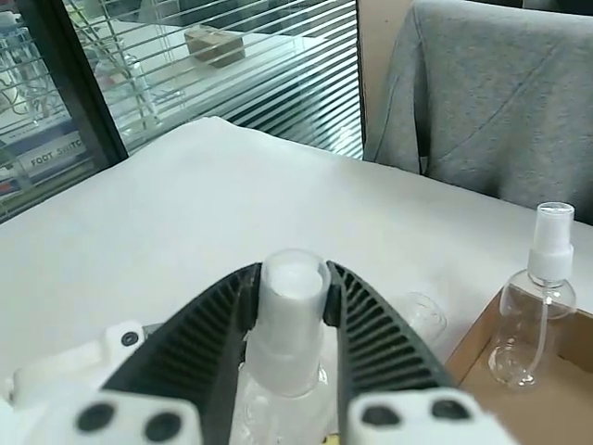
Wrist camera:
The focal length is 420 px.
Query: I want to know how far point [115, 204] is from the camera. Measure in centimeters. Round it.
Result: 59
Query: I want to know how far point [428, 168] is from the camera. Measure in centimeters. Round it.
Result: 54
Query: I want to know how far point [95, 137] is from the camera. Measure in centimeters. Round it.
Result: 68
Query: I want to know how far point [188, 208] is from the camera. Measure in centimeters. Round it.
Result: 55
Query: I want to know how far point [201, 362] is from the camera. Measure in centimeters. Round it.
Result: 9
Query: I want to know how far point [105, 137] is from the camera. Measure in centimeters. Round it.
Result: 69
